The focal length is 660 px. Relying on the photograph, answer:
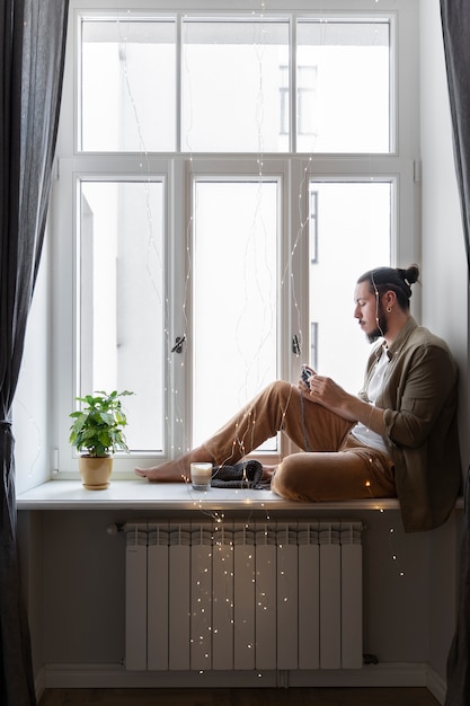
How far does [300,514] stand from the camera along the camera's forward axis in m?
2.24

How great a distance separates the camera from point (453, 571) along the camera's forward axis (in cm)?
209

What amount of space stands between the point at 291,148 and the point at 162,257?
0.62m

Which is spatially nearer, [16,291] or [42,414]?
[16,291]

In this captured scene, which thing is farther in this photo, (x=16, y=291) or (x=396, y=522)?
(x=396, y=522)

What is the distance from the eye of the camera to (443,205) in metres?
2.18

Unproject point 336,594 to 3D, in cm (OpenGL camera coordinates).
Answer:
(33, -78, -213)

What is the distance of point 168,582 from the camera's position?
2.13m

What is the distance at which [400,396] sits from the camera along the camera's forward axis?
2080 mm

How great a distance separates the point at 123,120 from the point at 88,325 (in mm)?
762

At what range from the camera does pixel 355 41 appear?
2443mm

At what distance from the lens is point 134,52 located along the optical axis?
2414mm

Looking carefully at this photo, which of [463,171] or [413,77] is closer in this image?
[463,171]

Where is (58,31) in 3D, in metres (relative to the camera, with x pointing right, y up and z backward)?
(-0.55, 1.00, -2.05)

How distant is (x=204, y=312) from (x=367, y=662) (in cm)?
134

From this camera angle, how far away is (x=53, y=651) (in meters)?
2.25

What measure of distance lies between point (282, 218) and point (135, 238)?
0.54 meters

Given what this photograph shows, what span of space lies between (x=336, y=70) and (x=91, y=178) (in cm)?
99

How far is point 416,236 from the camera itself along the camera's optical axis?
2.40 metres

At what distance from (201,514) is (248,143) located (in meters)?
1.34

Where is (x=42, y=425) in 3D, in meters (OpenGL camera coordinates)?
(-0.67, -0.25, -2.30)
